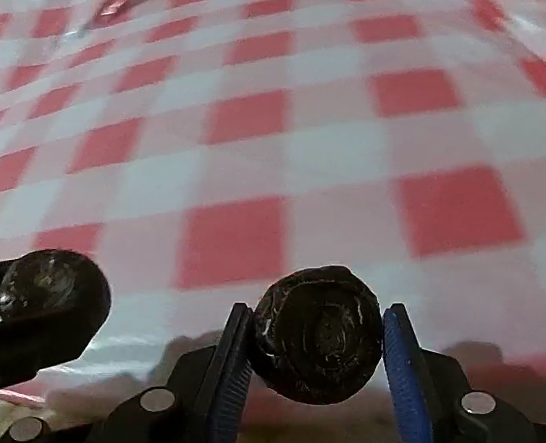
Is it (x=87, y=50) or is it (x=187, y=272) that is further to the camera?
(x=87, y=50)

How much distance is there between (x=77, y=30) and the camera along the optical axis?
21.41 inches

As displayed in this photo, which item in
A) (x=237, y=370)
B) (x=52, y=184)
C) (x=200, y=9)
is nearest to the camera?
(x=237, y=370)

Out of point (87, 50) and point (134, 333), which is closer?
point (134, 333)

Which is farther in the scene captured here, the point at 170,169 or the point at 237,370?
the point at 170,169

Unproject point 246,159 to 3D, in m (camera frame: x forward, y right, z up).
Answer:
(0.263, -0.016, 0.037)

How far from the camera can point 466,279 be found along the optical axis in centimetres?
17.4

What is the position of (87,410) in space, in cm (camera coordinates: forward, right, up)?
(16.9, -8.2, -8.1)

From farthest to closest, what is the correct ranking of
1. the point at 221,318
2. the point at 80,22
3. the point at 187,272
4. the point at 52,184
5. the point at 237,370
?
1. the point at 80,22
2. the point at 52,184
3. the point at 187,272
4. the point at 221,318
5. the point at 237,370

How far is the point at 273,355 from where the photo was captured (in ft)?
0.362

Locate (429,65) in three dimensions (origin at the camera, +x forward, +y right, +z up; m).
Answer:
(0.292, 0.111, 0.113)

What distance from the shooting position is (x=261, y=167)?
255mm

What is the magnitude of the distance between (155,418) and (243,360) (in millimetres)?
35

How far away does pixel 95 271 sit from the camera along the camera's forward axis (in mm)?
152

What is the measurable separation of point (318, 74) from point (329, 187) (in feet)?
0.404

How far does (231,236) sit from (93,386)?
100mm

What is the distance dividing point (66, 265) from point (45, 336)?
3.1 centimetres

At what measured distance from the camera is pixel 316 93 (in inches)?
11.66

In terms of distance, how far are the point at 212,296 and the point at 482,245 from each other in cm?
12.4

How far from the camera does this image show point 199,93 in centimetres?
33.4

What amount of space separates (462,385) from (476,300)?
0.309ft

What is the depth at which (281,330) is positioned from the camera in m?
0.112

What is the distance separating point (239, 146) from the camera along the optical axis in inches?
10.76
